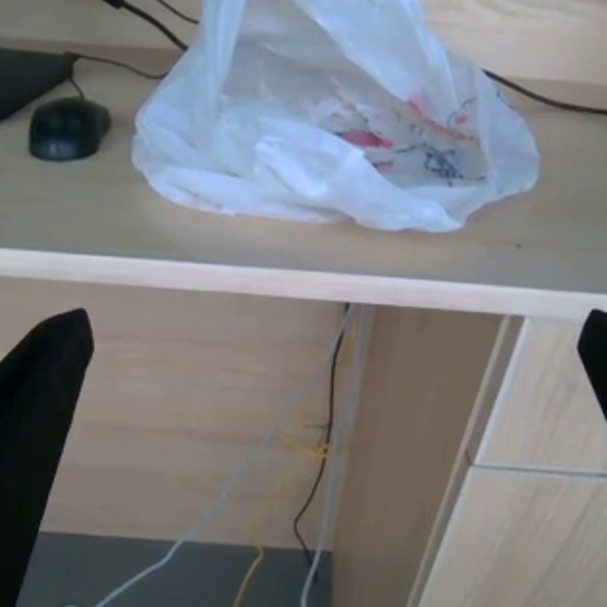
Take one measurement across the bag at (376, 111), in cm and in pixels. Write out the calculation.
Real span: about 29.3 cm
Opposite edges: (147, 102), (520, 117)
Span in pixels = sqrt((520 - 147)^2 + (117 - 102)^2) = 373 px
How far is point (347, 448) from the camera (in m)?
1.088
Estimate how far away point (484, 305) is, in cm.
37.2
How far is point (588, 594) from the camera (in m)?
0.559
